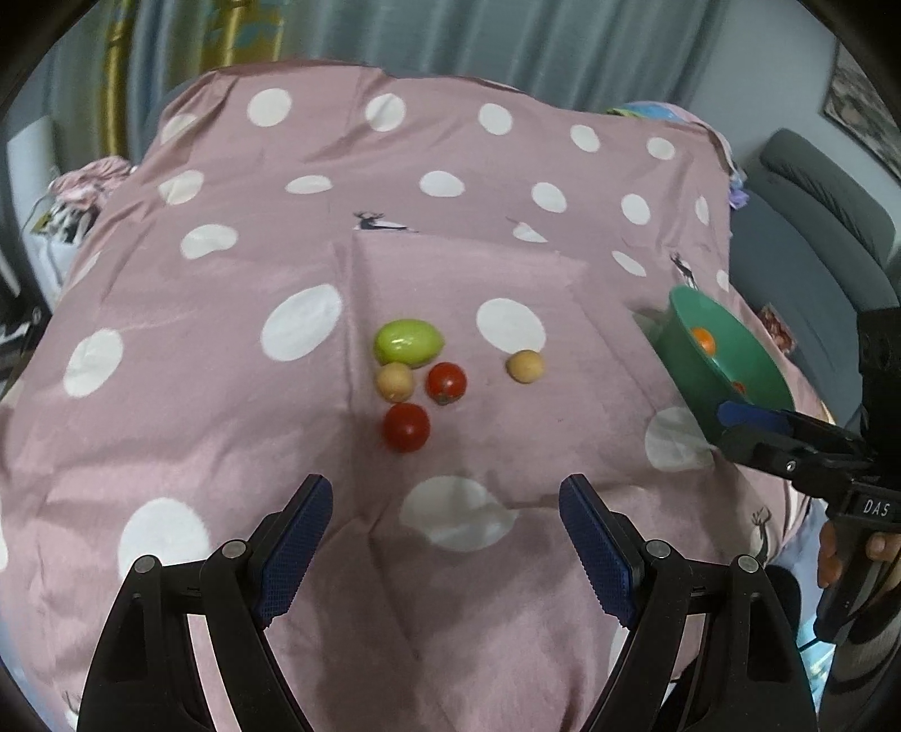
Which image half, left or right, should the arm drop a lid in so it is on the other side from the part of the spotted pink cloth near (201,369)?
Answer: right
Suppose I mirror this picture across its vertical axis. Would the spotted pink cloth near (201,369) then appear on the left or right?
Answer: right
